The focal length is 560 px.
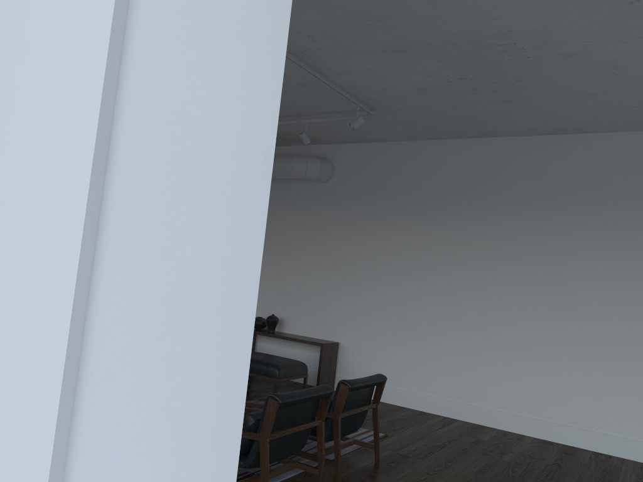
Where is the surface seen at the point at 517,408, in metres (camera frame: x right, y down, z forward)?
(2.08, 1.79, 5.92)

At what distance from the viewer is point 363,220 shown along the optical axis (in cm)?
716

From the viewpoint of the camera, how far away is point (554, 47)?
13.1ft

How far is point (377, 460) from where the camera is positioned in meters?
4.42

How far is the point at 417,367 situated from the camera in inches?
258

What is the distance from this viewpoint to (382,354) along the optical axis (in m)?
6.81

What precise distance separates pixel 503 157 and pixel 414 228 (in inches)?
51.7

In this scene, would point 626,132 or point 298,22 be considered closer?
point 298,22

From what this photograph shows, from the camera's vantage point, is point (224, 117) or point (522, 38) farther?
point (522, 38)

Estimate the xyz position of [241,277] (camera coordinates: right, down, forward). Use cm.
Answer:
(-14, 6, 96)

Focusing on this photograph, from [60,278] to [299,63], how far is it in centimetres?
368

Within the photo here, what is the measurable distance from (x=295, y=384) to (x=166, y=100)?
266 inches

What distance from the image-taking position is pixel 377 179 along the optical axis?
712 centimetres

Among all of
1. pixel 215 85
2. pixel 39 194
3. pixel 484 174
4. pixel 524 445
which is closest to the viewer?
pixel 215 85

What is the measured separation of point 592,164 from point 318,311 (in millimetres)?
3685

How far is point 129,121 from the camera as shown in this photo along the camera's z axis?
2.44 feet

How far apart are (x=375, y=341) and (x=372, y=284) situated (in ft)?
2.29

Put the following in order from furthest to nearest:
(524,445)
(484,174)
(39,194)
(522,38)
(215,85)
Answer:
(484,174) → (524,445) → (522,38) → (39,194) → (215,85)

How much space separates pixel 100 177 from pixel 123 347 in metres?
0.23

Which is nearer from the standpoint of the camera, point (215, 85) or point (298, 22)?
point (215, 85)

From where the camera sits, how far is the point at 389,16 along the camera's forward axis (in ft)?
12.5

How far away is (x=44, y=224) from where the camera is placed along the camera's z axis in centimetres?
137

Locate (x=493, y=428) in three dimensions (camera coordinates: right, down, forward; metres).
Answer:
(1.85, 2.02, 5.97)
